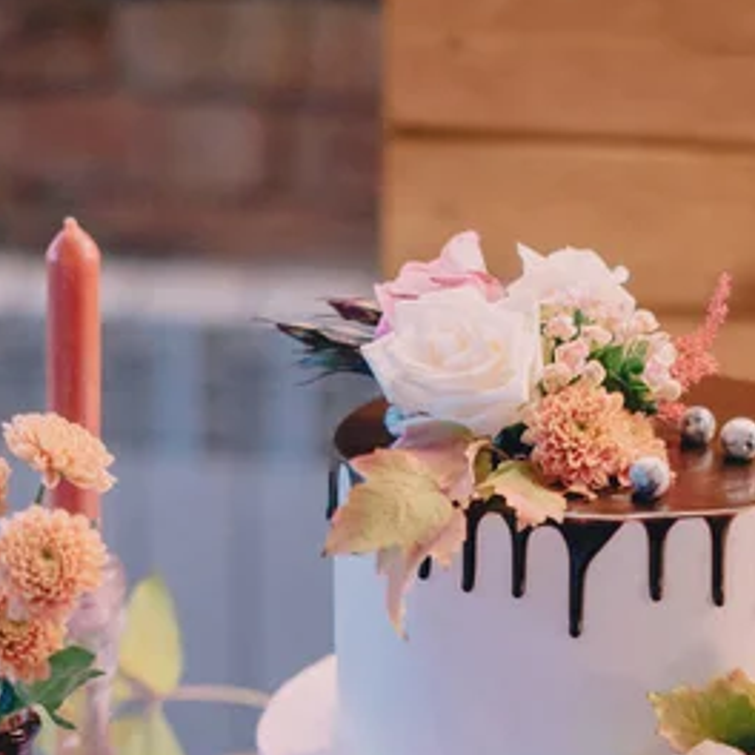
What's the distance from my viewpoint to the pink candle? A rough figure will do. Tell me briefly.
I'd estimate 130 centimeters.

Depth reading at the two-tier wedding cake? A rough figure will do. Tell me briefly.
Around 124 centimeters.

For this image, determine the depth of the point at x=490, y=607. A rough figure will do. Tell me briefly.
About 123 centimeters.

